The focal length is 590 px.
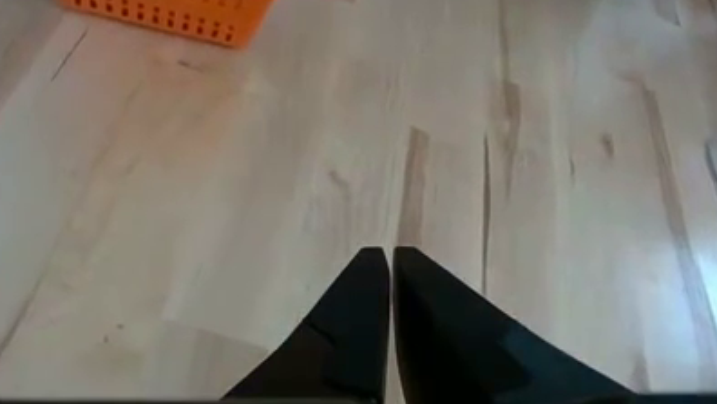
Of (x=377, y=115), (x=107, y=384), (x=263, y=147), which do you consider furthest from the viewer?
(x=377, y=115)

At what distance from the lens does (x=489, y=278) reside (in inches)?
10.86

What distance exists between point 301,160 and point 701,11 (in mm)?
418

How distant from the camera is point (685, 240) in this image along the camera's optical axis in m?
0.338

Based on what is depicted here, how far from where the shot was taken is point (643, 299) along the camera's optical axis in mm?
303

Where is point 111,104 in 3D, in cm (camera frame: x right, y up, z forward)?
(-10.8, 4.3, 25.4)

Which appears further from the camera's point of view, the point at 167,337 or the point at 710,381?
the point at 710,381

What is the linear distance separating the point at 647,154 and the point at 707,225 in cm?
5.3

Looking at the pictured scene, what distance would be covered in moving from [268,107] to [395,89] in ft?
0.248

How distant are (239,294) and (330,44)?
0.156 m

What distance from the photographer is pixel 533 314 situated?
10.78 inches

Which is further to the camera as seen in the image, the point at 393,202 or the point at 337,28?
the point at 337,28

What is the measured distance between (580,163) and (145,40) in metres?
0.245

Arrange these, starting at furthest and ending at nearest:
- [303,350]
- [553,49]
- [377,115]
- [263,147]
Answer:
[553,49] > [377,115] > [263,147] > [303,350]

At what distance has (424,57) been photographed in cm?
34.4

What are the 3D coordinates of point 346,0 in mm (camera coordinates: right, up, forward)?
(-7, 120, 347)

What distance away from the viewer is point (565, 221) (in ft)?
1.027

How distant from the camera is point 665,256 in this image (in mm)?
326

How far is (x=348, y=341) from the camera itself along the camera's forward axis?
70 mm

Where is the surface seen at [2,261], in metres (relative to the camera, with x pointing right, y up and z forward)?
(-0.126, -0.021, 0.206)

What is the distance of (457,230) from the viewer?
285 mm

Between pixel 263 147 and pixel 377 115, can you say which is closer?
pixel 263 147

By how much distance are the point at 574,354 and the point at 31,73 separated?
26.9cm
